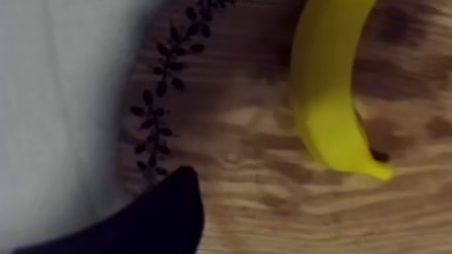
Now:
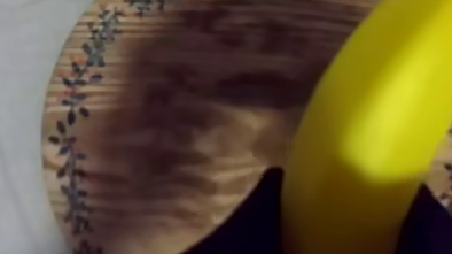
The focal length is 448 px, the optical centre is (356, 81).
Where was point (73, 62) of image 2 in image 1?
[173, 28]
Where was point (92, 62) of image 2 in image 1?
[195, 30]
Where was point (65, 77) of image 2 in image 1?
[161, 43]
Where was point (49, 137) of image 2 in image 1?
[132, 107]
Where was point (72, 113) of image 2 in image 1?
[164, 83]
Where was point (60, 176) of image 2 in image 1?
[138, 151]
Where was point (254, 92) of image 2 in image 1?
[366, 81]
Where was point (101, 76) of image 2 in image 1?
[203, 46]
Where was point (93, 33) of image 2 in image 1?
out of view
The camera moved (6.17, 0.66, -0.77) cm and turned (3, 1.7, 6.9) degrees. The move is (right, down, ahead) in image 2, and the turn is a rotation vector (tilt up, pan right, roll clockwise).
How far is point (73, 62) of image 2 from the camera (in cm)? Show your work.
In image 1: (173, 28)
Lens distortion: too large to triangulate
Depth ≈ 22.5 cm
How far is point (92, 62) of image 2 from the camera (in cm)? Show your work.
In image 1: (195, 30)
Lens distortion: too large to triangulate
Depth ≈ 22.9 cm
